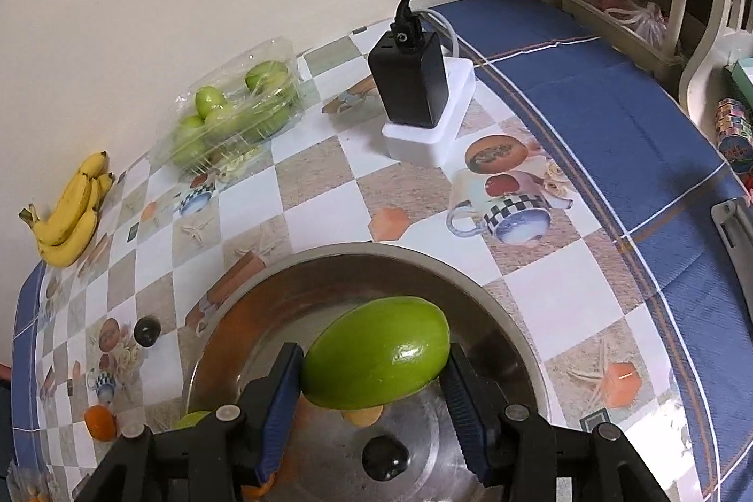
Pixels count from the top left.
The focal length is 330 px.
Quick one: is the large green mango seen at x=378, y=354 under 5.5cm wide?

Yes

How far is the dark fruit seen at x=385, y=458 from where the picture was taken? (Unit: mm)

158mm

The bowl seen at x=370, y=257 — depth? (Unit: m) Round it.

0.20m

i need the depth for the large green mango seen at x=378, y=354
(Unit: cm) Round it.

10cm

